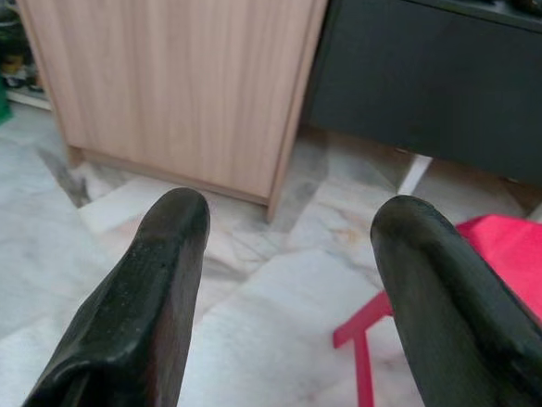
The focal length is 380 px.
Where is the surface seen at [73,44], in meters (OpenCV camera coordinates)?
(-0.396, -0.318, 0.734)

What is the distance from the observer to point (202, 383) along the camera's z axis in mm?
687

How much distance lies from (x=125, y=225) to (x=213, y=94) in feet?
1.27

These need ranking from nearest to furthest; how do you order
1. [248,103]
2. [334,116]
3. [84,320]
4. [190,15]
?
[84,320], [190,15], [248,103], [334,116]

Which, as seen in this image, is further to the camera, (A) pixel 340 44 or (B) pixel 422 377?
(A) pixel 340 44

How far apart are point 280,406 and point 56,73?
2.670 ft

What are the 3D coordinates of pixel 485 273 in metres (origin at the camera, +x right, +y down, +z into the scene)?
(0.039, 0.013, 0.069)

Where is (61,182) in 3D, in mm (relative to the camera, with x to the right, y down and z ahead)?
(-539, -55, 947)

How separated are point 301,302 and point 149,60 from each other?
0.60 m

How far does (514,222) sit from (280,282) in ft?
1.68

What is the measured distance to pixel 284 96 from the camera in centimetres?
72.2

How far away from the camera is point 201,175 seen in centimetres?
91.4

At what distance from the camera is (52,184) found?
938 millimetres

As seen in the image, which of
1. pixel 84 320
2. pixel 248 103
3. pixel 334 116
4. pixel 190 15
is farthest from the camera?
pixel 334 116

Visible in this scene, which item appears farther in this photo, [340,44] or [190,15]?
[340,44]

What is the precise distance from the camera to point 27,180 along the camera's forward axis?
933 mm

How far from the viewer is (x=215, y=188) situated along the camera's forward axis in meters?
0.96

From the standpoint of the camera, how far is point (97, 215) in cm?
89.8

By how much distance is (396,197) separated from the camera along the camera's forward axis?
0.10 metres

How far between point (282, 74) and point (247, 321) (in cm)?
49.9

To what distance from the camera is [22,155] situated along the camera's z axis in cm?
98.7

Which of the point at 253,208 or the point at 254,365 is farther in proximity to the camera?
the point at 253,208

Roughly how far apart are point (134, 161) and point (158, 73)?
0.27 metres
